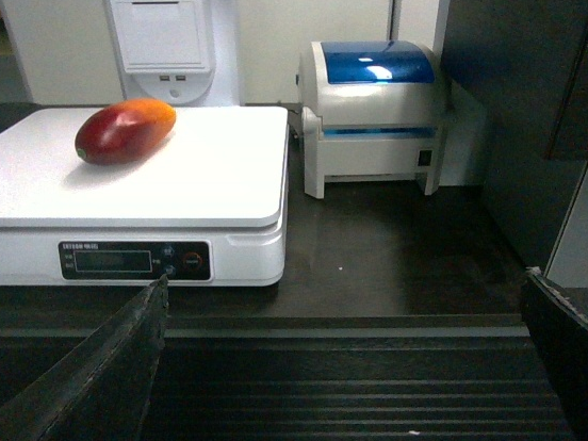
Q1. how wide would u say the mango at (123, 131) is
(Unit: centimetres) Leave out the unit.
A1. 6.3

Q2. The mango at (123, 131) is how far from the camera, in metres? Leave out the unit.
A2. 0.417

